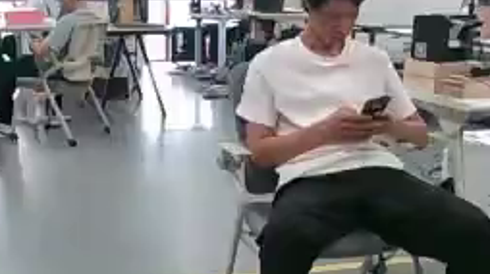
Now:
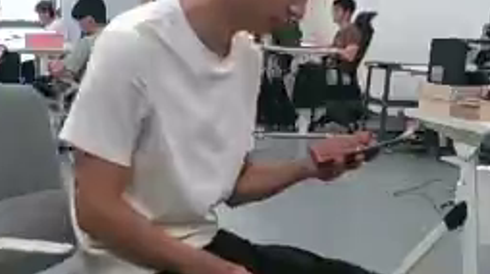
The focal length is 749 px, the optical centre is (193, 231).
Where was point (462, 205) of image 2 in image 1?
[449, 181]
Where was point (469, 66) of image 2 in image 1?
[452, 42]
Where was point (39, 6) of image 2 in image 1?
out of view
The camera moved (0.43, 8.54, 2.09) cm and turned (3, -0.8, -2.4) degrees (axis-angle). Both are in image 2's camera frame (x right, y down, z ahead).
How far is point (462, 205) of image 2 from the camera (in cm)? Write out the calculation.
In image 1: (449, 181)
Lens distortion: small
Without the rotation = (449, 181) rotated by (-3, 0.8, 2.4) degrees = (461, 231)
Shift in y = 231 - 205 = 26 px
Pixels from centre = 231 - 231 = 0 px
Depth = (focal length · move down - pixels from centre · move ahead) / shift = (749 · 8.54 - 0 · 2.09) / 26 = (6396.46 - 0) / 26 = 6396.46 / 26 = 246.0 cm
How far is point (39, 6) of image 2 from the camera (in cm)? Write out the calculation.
In image 1: out of view, so can't triangulate
Depth by eye ≈ 623.9 cm
